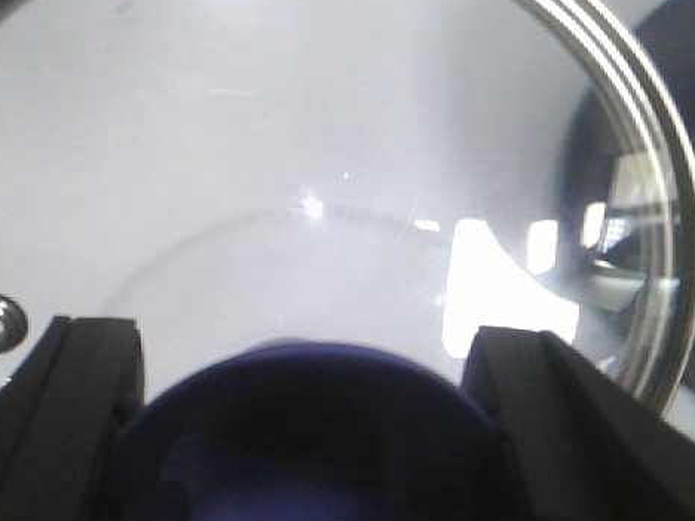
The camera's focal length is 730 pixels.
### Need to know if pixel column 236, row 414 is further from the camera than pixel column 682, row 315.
No.

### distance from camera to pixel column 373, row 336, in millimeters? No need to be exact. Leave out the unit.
290

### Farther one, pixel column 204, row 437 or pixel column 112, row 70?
pixel column 112, row 70

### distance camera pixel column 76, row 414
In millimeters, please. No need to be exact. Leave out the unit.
88

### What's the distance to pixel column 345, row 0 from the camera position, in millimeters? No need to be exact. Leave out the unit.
256

